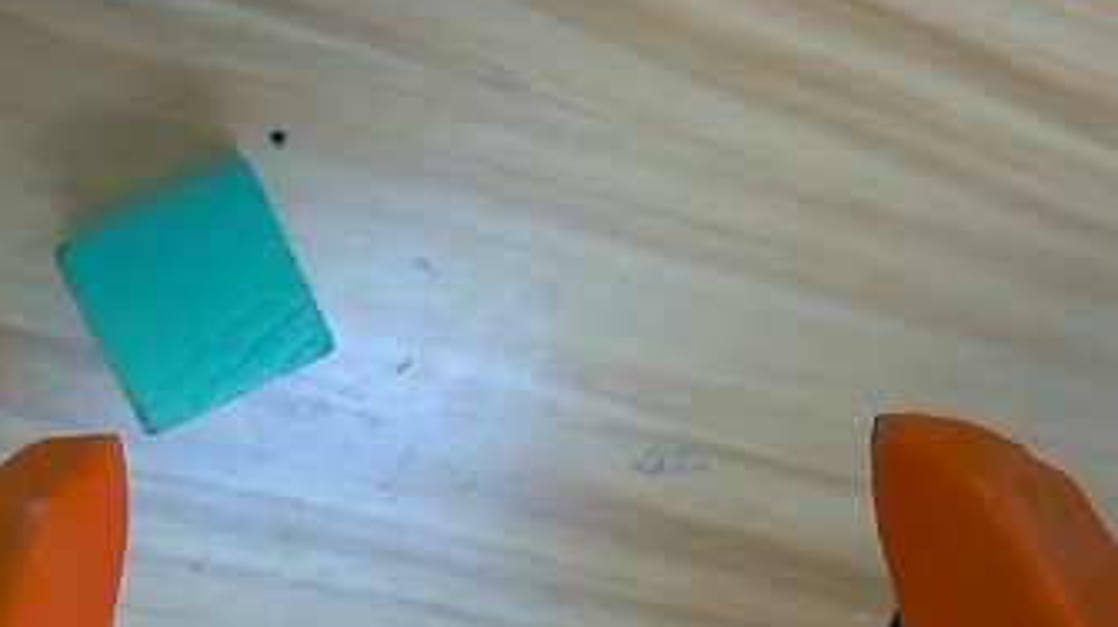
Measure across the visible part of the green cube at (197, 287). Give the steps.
Actual size: about 4.0 cm
Opposite edges: (94, 336), (287, 245)
Size in the image = sqrt((287 - 94)^2 + (336 - 245)^2) = 213 px
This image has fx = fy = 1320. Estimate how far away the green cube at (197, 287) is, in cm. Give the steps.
Depth = focal length * actual size / size in the image = 1320 * 4.0 / 213 = 24.8 cm
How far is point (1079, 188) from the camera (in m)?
0.322
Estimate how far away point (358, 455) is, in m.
0.306
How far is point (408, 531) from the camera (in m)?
0.313
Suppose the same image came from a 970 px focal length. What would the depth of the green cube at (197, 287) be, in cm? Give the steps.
Depth = focal length * actual size / size in the image = 970 * 4.0 / 213 = 18.2 cm
